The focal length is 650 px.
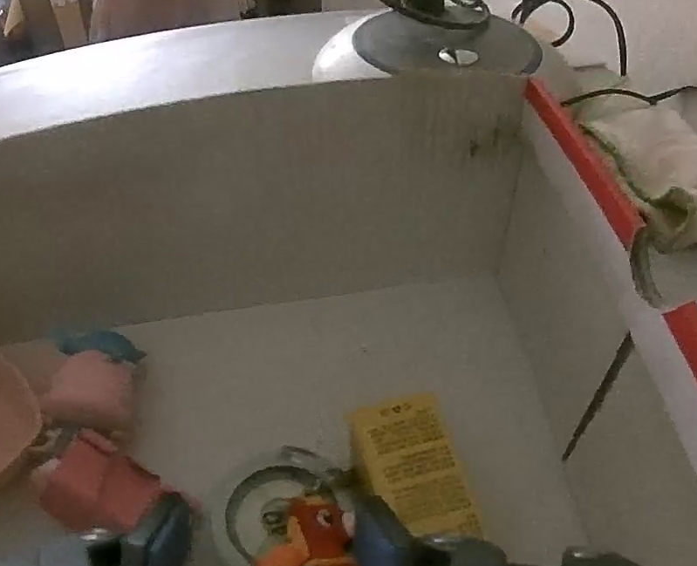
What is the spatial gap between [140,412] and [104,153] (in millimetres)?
102

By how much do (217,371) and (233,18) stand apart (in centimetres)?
78.2

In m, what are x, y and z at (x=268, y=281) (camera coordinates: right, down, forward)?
(-0.034, -0.001, 0.272)

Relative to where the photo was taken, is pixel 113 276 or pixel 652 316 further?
pixel 113 276

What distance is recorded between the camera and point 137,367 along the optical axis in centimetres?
25.9

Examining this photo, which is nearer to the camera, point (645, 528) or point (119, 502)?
point (645, 528)

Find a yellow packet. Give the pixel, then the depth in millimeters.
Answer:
[414,461], 198 millimeters

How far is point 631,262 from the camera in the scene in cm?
16.9

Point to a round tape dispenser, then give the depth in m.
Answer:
[244,505], 0.205 m

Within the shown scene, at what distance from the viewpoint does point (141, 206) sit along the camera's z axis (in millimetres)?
234

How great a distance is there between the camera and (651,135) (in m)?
0.37

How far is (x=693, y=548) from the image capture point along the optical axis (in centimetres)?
14.0

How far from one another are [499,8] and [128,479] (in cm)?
71.7

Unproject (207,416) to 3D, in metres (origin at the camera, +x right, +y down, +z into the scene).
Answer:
(-0.054, 0.051, 0.243)

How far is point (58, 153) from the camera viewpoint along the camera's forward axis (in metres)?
0.21

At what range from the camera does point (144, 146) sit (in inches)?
8.58

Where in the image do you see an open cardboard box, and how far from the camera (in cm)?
[183,200], 23.6 cm

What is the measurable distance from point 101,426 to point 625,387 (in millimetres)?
177

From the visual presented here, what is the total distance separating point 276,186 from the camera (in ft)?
0.79

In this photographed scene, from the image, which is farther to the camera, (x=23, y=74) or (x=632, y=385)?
(x=23, y=74)
